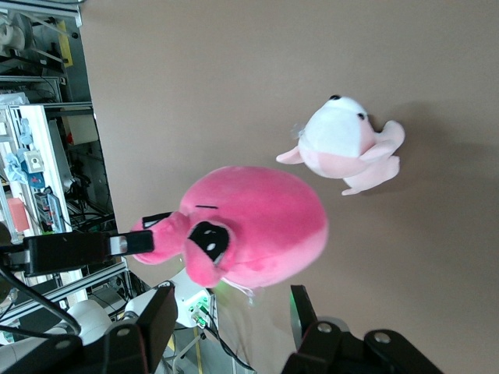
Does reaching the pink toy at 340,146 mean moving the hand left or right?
right
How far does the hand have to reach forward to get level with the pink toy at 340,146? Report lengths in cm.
About 23.5 centimeters along the axis.
